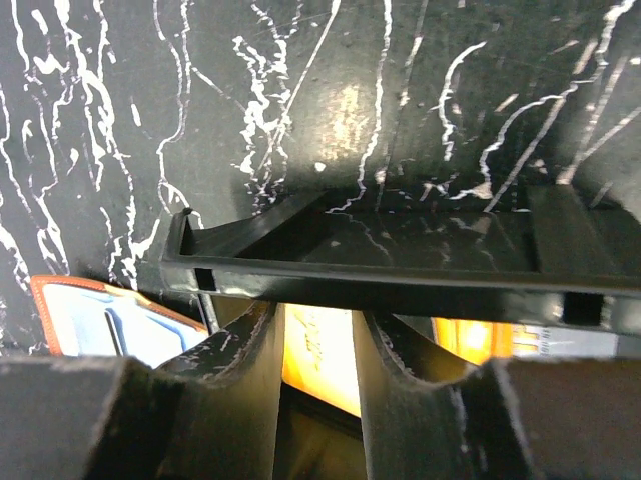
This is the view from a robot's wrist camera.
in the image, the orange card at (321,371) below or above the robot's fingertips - below
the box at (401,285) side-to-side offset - 1.9cm right
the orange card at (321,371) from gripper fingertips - 5.5cm
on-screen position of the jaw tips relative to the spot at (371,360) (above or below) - above
